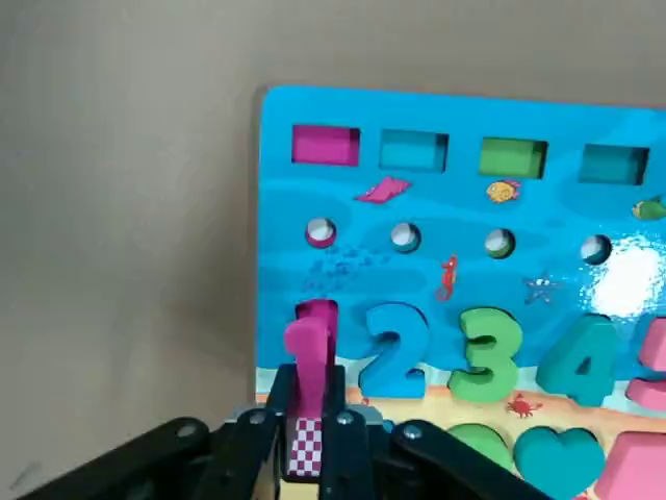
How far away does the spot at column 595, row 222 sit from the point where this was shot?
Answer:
153 mm
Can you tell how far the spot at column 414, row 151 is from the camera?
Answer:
149 mm
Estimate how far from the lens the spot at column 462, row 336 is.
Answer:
161 mm
